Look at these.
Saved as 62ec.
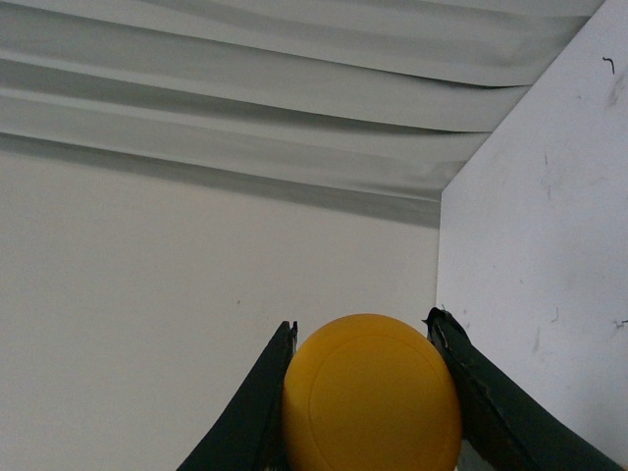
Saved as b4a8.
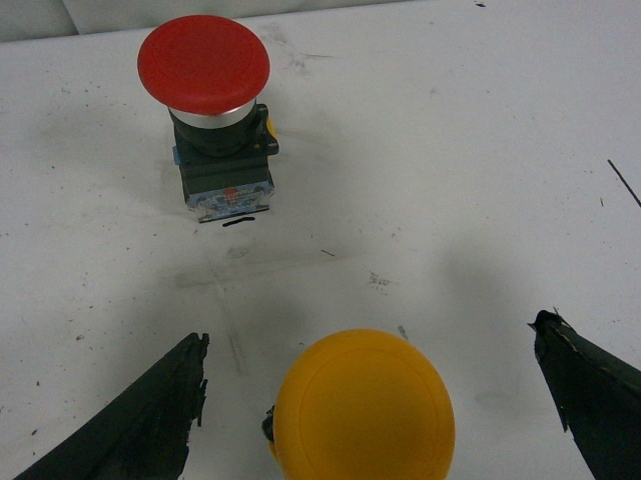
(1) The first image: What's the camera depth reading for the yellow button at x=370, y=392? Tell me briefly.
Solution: Roughly 7.4 centimeters from the viewpoint.
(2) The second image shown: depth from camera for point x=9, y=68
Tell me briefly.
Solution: It's about 20.5 centimeters away.
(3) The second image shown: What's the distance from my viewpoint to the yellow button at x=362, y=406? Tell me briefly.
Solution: Roughly 8.2 centimeters.
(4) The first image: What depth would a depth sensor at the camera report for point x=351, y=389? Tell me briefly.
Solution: I'd say 7.4 centimeters.
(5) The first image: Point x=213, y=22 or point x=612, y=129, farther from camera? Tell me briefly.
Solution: It's point x=213, y=22.
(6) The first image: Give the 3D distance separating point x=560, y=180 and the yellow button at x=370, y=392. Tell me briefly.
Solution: Looks like 51.2 centimeters.
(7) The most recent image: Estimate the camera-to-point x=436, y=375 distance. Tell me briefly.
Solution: Roughly 8.9 centimeters from the viewpoint.
